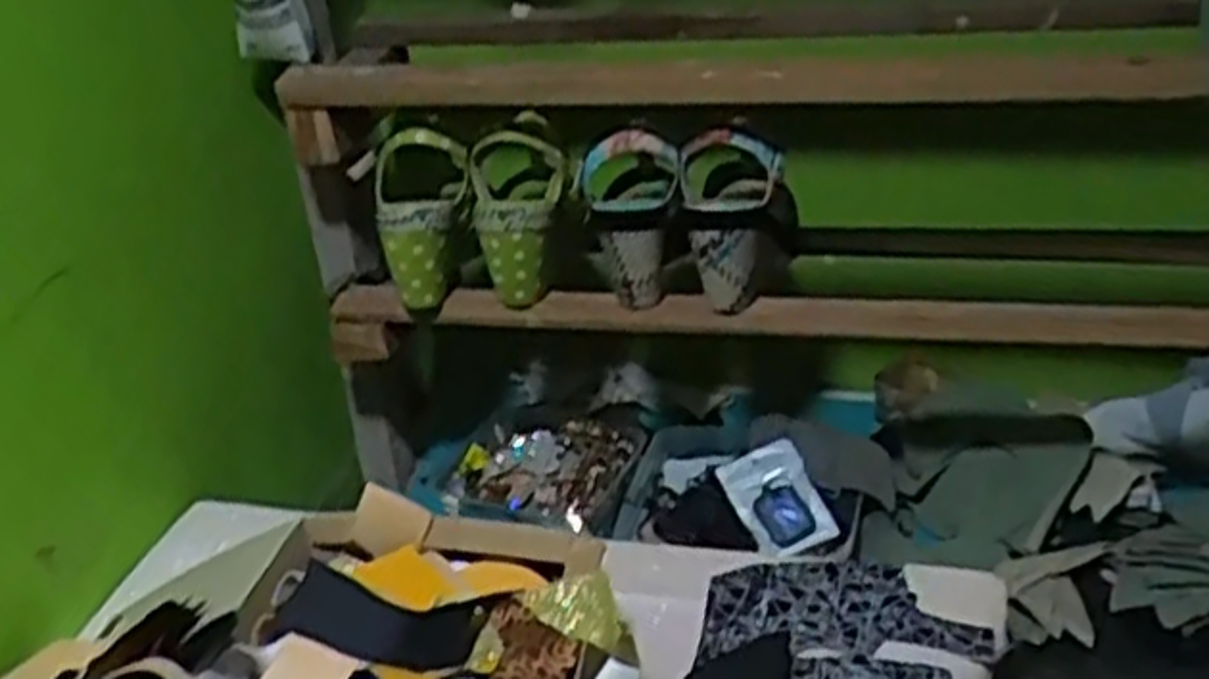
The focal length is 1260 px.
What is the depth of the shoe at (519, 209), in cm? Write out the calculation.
Edge pixels: (517, 132), (517, 309)
Real span across the line of sight ~ 14.5 cm
Span in pixels = 309 - 132 = 177 px
Distance = focal length * real span / span in pixels = 1260 * 14.5 / 177 = 103.2 cm
